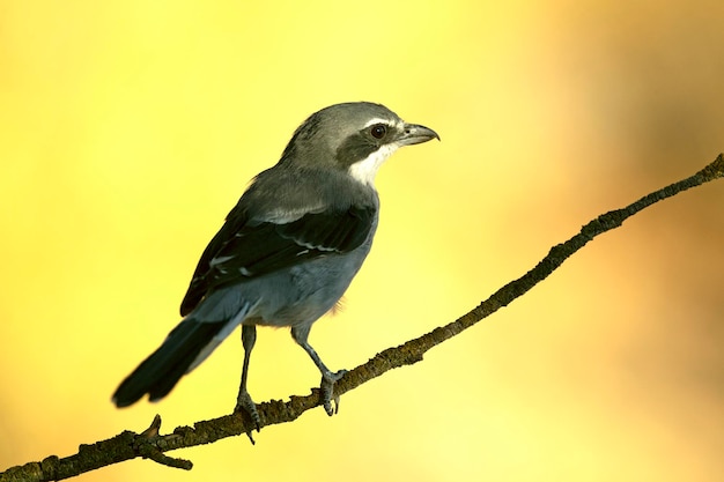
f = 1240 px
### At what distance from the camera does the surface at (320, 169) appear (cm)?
around 60.6 cm

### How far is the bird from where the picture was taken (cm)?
around 53.8 cm

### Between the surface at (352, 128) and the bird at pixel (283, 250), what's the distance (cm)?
around 9.5 cm

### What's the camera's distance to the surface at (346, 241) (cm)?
around 56.5 cm

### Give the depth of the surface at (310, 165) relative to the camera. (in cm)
around 60.6 cm

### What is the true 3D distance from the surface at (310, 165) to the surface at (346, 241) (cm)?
around 5.7 cm

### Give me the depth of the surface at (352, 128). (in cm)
around 60.6 cm

